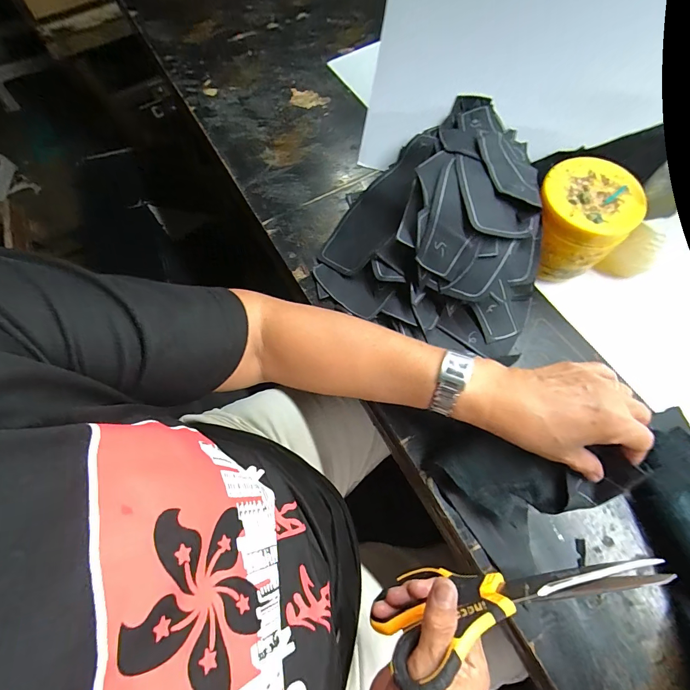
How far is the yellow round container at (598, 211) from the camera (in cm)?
36.4
